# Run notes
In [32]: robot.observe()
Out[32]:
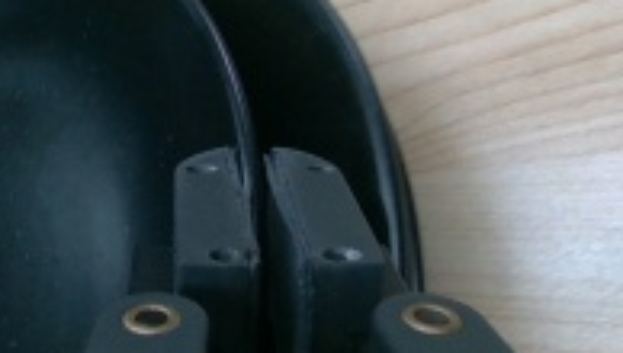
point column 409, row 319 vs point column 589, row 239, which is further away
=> Point column 589, row 239.
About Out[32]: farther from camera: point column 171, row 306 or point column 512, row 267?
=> Point column 512, row 267.
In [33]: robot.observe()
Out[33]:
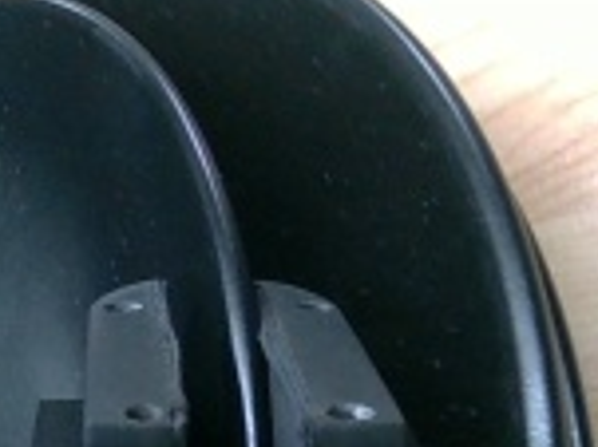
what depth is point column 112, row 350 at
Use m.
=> 0.084 m.
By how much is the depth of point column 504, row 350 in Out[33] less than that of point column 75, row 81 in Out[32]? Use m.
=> 0.081 m.
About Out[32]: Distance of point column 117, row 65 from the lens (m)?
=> 0.163 m.
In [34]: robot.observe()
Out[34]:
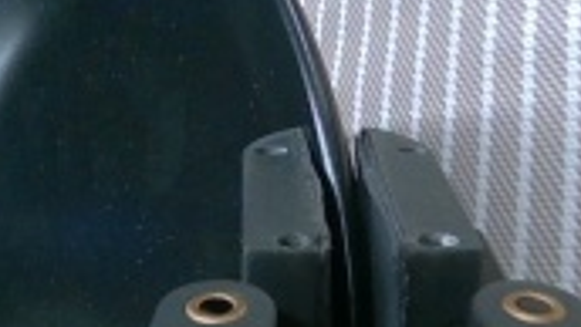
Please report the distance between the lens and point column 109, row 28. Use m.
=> 0.186 m.
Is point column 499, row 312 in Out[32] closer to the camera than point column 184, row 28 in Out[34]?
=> Yes.
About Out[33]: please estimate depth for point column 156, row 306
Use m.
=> 0.095 m.
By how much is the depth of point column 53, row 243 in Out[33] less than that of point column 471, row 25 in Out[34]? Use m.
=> 0.054 m.
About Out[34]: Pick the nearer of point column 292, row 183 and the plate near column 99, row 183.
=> Point column 292, row 183.
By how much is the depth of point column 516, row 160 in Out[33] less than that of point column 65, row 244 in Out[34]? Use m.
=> 0.047 m.
